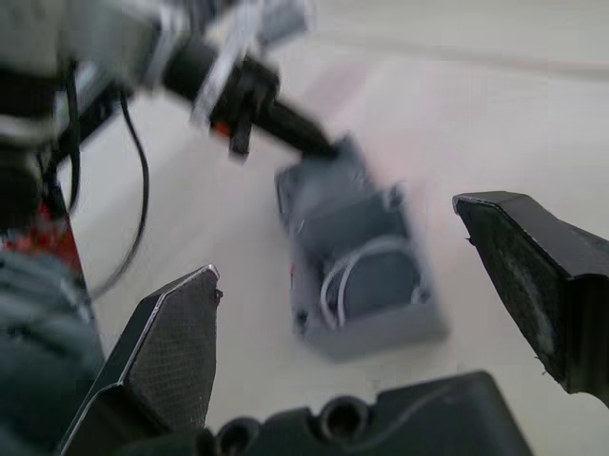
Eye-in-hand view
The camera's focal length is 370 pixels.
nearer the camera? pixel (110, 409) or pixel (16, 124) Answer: pixel (110, 409)
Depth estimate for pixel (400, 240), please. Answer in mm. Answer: 219
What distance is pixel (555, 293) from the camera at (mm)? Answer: 64
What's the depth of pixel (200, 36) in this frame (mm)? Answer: 247
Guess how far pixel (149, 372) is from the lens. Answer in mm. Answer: 69
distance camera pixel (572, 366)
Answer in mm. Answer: 66
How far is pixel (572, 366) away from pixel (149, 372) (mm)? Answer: 77
